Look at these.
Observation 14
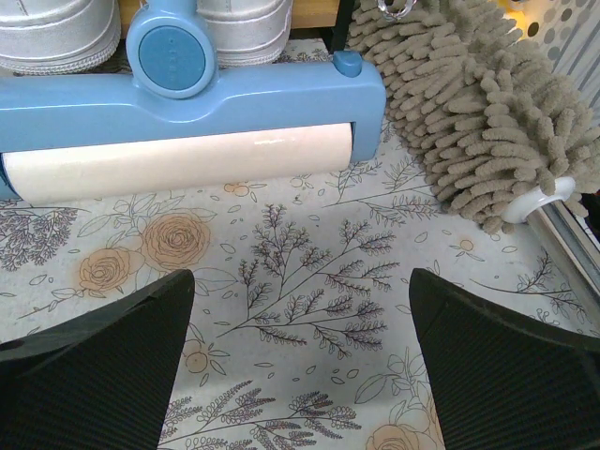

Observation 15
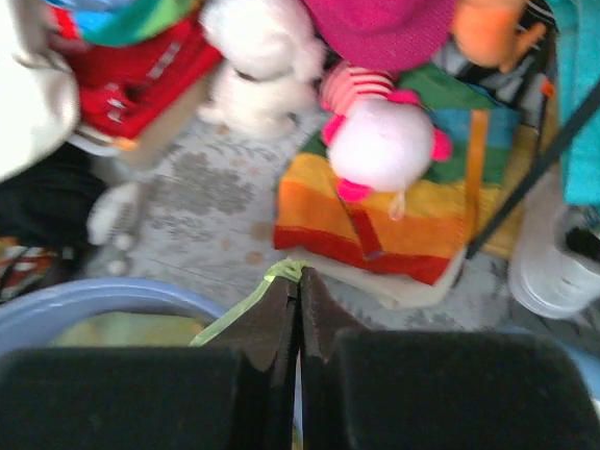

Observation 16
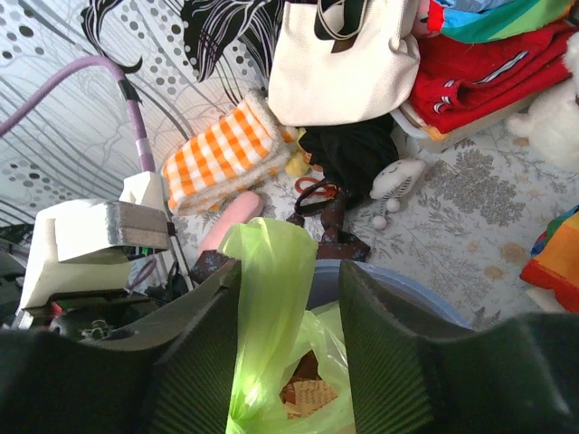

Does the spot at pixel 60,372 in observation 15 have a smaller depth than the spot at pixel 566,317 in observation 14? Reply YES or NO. YES
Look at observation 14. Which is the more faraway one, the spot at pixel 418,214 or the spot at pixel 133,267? spot at pixel 418,214
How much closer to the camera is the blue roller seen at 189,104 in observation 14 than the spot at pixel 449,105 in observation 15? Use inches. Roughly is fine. 13
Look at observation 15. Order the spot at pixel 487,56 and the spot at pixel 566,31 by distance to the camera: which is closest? spot at pixel 566,31
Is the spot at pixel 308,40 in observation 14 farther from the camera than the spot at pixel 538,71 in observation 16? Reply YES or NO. NO
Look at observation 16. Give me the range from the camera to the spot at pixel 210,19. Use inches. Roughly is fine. 24
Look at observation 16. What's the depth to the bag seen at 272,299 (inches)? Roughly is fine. 5
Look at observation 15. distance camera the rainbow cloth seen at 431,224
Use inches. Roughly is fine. 18
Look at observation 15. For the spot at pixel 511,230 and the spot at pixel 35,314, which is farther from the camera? spot at pixel 511,230
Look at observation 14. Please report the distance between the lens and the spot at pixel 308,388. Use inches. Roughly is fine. 7
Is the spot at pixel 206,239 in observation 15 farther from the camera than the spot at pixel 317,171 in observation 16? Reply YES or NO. NO
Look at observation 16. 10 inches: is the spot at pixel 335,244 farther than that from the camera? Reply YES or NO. YES
